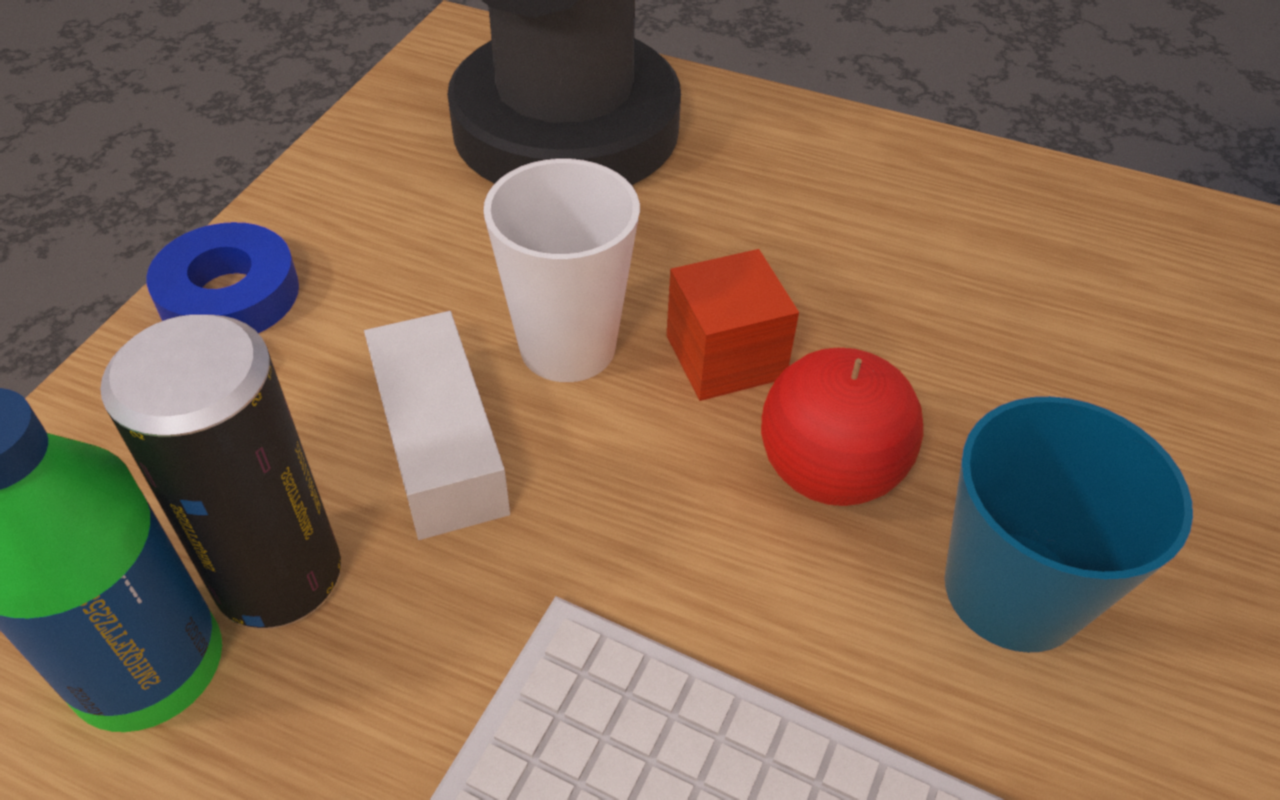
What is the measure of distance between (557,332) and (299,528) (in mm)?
151

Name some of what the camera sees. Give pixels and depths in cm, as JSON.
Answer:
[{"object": "block", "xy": [437, 425], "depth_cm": 45.8}, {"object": "cup", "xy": [563, 288], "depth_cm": 46.3}]

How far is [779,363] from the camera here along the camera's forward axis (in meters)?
0.515

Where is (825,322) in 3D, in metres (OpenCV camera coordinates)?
(0.097, -0.041, 0.553)

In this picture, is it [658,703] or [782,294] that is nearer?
[658,703]

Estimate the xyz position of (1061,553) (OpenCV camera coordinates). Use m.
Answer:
(0.182, 0.066, 0.456)

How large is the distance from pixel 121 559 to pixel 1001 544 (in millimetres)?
299

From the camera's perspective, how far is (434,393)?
0.470 meters

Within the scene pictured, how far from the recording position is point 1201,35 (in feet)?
6.296

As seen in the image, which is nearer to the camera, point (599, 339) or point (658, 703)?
point (658, 703)

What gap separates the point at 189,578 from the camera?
1.302 ft

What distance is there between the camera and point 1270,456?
502 millimetres

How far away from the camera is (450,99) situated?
2.034 ft

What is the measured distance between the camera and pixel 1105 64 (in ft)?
6.066

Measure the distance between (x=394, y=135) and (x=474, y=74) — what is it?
63 mm

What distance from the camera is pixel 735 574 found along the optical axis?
45.3 centimetres

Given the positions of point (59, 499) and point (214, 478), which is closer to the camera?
point (59, 499)

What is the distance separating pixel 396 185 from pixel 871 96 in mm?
1323
